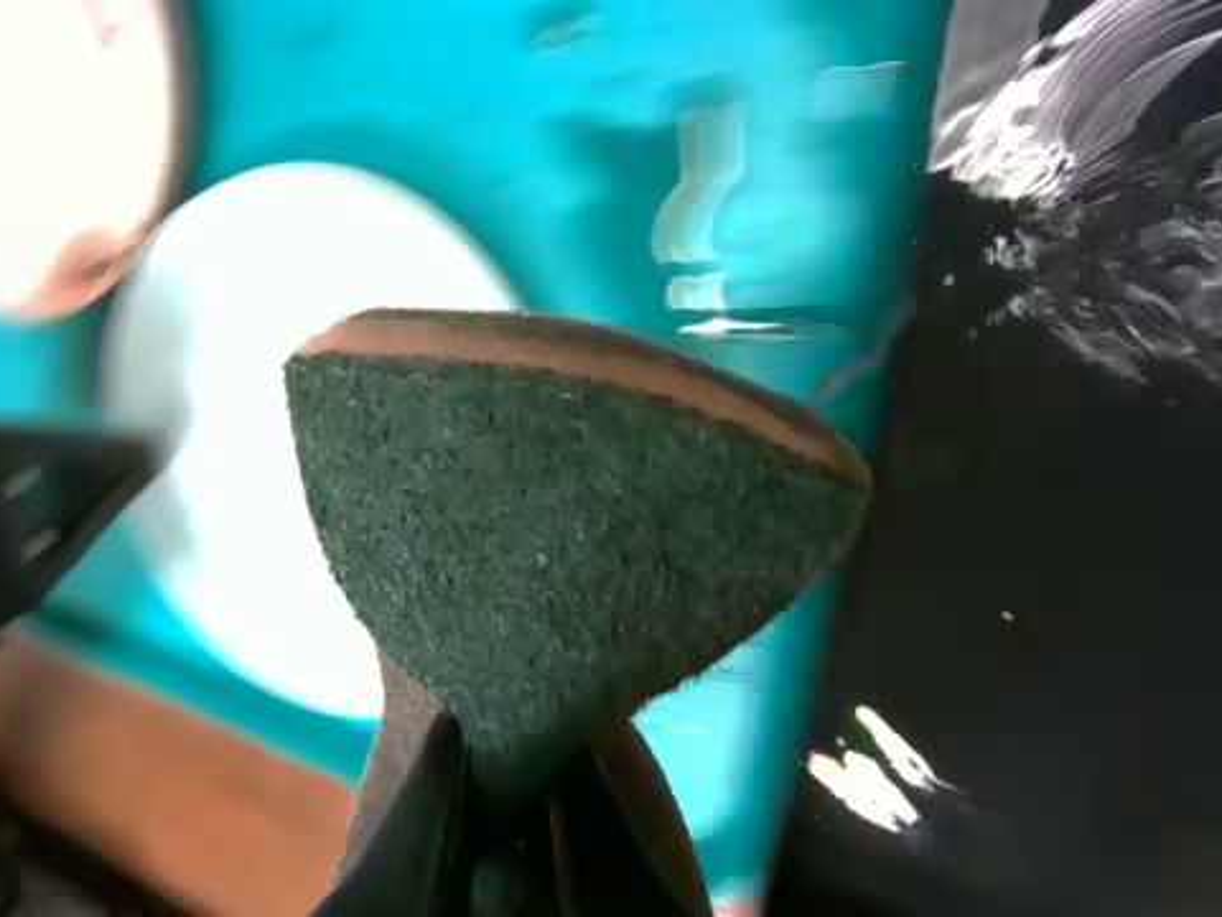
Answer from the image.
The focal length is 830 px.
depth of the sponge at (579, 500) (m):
0.07
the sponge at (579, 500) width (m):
0.04
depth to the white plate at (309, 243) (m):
0.28
